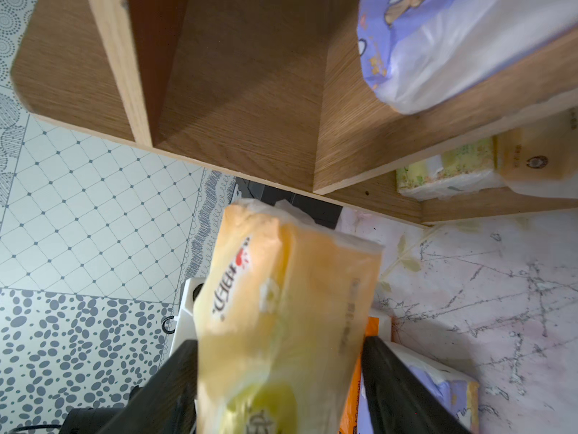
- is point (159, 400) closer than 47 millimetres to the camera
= no
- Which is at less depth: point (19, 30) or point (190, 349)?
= point (190, 349)
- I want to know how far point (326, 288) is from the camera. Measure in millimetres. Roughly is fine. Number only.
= 81
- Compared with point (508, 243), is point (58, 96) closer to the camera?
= yes
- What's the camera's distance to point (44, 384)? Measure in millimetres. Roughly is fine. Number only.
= 490
